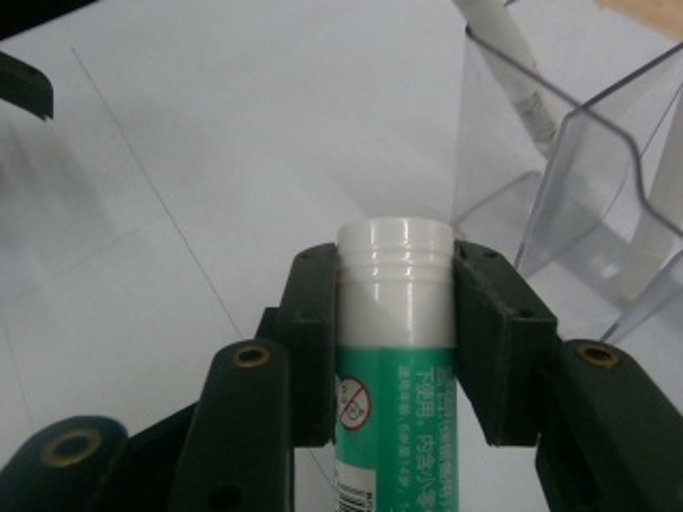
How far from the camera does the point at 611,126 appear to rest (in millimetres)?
107

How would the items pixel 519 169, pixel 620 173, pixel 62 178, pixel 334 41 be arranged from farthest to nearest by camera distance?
pixel 334 41 > pixel 62 178 > pixel 519 169 > pixel 620 173

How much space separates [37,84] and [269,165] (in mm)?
112

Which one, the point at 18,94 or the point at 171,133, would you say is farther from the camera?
the point at 171,133

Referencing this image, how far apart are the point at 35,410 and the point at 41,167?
153 mm

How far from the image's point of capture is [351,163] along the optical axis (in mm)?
249

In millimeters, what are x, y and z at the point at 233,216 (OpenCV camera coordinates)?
(-55, -20, 241)

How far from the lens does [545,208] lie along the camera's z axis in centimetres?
14.5

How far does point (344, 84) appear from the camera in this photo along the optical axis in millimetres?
284

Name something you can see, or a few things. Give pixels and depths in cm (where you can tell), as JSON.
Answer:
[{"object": "clear plastic organiser", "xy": [585, 201]}, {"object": "green-and-white glue stick", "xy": [393, 353], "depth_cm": 7.5}]

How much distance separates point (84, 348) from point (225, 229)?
84 millimetres

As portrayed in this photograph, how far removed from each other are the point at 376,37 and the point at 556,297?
209 millimetres

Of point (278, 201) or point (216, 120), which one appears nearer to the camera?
point (278, 201)

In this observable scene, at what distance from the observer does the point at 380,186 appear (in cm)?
23.8

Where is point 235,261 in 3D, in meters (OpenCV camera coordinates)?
(-0.051, 0.003, 0.226)

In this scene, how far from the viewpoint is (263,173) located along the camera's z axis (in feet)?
0.832

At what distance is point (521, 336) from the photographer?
67 mm

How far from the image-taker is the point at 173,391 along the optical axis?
0.642ft
